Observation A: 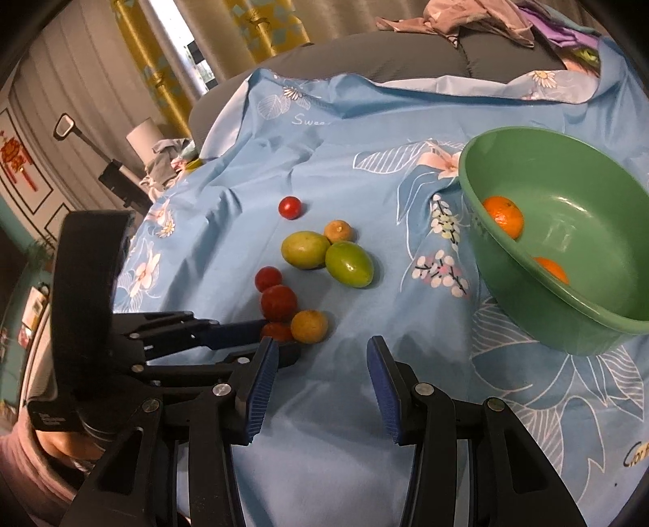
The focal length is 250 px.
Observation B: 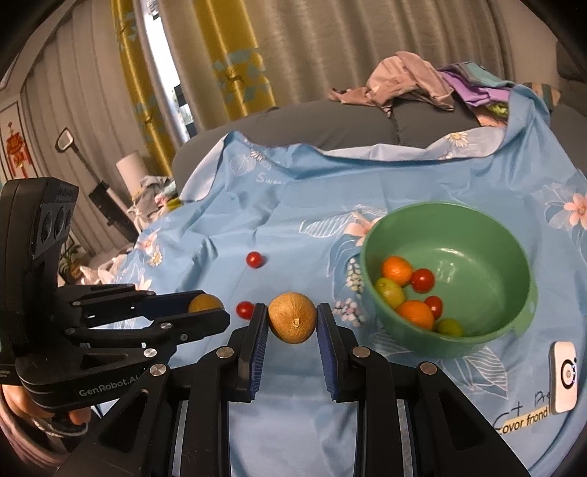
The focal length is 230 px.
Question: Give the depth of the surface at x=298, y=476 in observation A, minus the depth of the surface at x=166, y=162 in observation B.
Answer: -95.9 centimetres

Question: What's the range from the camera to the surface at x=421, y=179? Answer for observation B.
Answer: ~44.5 centimetres

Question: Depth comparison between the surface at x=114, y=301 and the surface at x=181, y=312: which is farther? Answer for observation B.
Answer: the surface at x=181, y=312

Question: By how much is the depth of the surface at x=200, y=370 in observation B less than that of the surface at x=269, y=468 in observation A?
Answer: 6.1 centimetres

